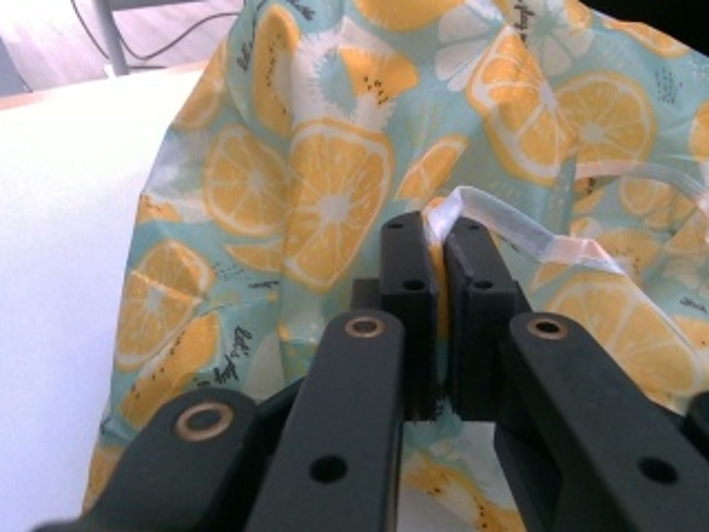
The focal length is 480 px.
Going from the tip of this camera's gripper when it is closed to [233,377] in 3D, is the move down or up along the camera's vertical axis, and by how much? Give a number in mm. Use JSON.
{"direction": "down", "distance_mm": 26}

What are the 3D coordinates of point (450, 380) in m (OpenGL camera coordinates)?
(0.019, -0.022, -0.093)

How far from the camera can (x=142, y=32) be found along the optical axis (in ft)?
6.84

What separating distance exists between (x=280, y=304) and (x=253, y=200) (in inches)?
1.75

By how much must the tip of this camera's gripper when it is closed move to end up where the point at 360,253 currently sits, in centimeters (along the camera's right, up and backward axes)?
(-1.8, 0.5, -2.3)

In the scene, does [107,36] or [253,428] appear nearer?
[253,428]

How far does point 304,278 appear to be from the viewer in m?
0.13

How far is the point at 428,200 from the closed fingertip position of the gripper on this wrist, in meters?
0.03

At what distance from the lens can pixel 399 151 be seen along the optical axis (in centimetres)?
14.2

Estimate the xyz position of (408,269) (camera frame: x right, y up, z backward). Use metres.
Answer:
(0.011, -0.001, -0.093)

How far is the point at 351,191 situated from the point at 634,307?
0.282 ft

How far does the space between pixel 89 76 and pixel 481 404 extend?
2.04 m

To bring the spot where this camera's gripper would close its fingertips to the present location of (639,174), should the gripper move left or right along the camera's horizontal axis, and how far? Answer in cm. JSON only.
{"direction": "right", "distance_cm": 8.9}

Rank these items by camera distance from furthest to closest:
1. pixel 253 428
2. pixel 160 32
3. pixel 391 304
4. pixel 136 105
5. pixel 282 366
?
pixel 160 32
pixel 136 105
pixel 282 366
pixel 391 304
pixel 253 428

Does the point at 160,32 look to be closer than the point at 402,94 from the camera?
No

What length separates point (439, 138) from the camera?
0.14 metres

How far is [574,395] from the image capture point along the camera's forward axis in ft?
0.20

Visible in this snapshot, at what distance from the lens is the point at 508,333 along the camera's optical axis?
76 mm

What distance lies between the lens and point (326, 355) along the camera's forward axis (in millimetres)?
72

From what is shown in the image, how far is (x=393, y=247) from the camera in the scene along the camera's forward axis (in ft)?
0.33

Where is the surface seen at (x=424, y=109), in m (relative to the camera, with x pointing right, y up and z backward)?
(0.022, 0.048, -0.147)

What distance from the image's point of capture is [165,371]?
122 millimetres

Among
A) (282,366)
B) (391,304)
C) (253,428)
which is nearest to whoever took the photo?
(253,428)

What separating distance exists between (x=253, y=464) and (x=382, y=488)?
0.02m

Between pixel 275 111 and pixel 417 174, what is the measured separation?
0.05 meters

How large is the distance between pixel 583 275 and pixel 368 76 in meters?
0.09

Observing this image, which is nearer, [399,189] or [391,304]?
[391,304]
